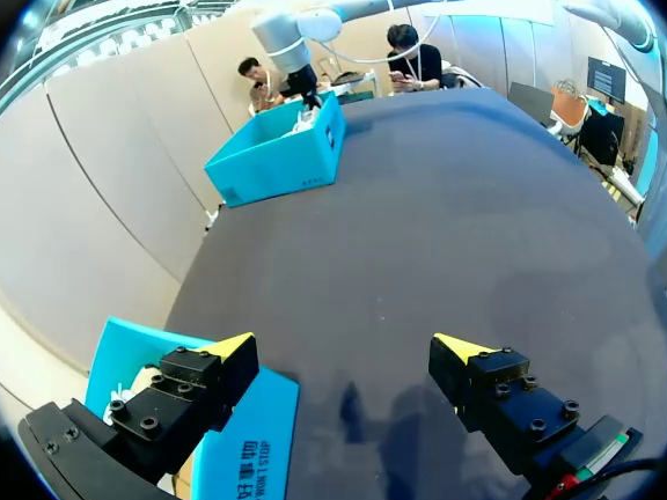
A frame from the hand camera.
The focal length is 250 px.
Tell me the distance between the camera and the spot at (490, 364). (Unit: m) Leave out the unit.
0.063
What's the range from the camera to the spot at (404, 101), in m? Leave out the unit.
0.803
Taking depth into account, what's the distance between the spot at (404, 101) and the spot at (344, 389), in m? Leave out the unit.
0.963
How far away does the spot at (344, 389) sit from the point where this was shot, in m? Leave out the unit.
0.252
